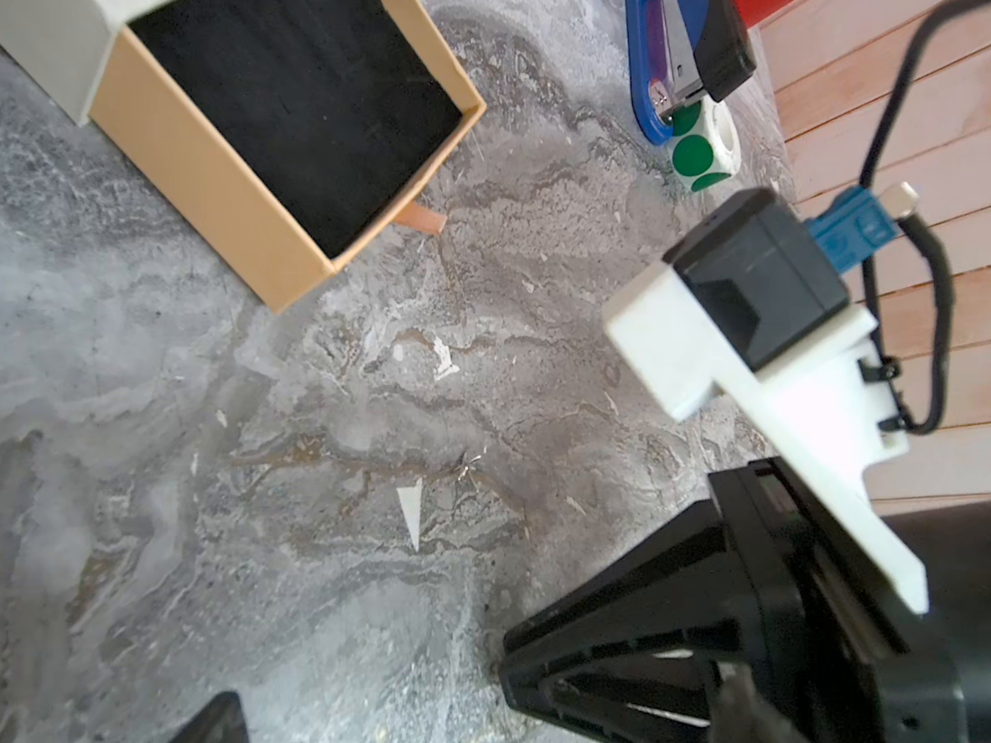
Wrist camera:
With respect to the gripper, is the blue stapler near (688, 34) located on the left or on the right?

Right.

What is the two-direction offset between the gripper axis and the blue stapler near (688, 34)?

Right: 12.0 cm, up: 11.1 cm.

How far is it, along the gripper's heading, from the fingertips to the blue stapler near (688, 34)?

~31.1 cm.

